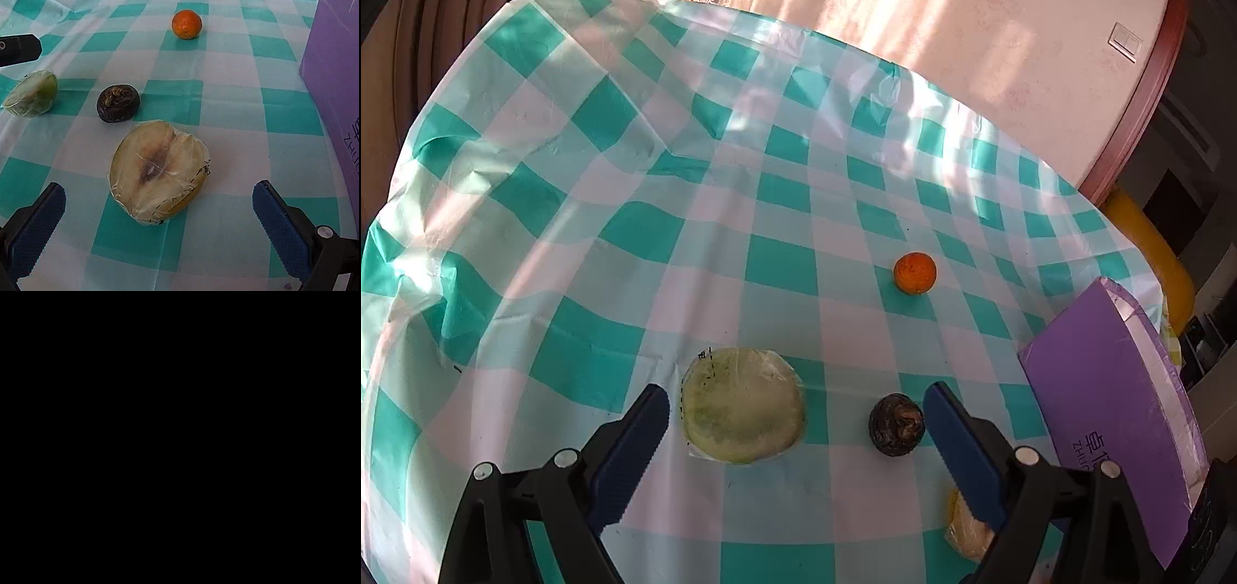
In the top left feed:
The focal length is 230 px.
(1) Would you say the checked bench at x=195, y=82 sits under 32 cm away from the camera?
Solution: Yes
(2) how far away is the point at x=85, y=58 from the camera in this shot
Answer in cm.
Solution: Estimated at 25.6 cm.
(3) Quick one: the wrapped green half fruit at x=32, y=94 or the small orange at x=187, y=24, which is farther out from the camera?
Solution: Probably the small orange.
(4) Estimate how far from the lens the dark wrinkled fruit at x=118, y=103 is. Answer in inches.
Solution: It's about 7.0 in away.
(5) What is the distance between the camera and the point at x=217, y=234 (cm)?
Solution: About 13.5 cm.
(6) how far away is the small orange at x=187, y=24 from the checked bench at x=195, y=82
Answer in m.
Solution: About 0.086 m apart.
